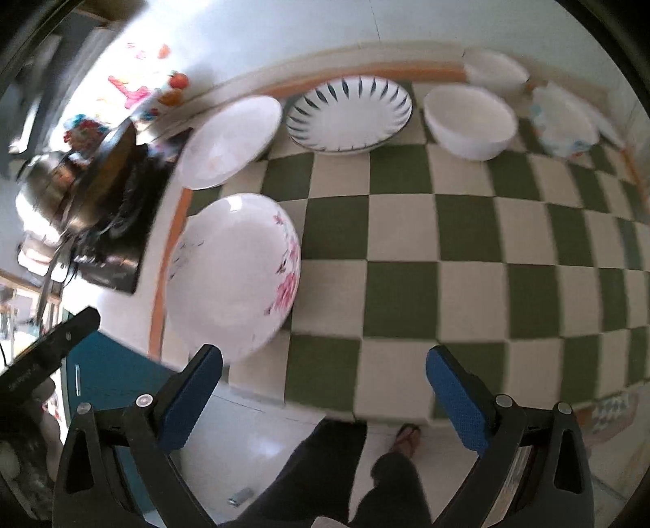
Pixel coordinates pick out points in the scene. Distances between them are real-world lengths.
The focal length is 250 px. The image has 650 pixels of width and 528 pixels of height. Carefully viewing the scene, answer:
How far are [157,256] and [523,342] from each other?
53.2cm

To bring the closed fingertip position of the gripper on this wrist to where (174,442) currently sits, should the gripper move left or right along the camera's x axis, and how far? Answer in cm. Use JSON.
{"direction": "left", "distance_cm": 5.1}

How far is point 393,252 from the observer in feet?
0.811

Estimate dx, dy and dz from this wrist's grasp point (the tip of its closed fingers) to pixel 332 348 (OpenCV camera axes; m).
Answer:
(0.009, 0.037, 0.112)

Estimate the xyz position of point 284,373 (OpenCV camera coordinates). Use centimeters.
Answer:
(-4.1, 10.4, 24.8)

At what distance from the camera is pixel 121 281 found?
0.389 metres

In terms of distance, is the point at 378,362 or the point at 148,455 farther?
the point at 378,362

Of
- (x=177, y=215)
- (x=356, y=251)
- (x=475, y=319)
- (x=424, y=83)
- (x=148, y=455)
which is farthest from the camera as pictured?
(x=177, y=215)

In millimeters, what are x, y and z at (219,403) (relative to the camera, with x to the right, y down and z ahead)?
(-539, 672, 1095)

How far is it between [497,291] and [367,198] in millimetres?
174

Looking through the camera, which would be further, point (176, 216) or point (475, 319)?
point (176, 216)

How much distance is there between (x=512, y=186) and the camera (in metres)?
0.220

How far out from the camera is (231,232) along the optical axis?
0.315 meters

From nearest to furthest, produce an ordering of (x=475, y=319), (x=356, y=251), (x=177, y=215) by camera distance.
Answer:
(x=475, y=319), (x=356, y=251), (x=177, y=215)

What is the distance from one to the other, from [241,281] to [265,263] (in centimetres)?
3.8

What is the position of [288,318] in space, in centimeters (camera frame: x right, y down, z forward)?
(-3.7, 4.7, 26.3)

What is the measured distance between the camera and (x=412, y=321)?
0.225 metres

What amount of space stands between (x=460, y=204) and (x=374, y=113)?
0.185 meters

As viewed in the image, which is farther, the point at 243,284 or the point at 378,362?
the point at 243,284

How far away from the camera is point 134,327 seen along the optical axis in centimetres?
34.7

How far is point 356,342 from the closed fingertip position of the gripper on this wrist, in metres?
0.115

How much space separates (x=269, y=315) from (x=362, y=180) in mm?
188

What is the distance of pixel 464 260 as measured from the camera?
0.222 meters

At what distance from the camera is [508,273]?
0.669 feet

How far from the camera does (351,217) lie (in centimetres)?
27.1

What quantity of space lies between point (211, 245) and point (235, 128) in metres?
0.241

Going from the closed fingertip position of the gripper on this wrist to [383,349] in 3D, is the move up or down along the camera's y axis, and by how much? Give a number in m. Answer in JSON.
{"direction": "down", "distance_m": 0.035}
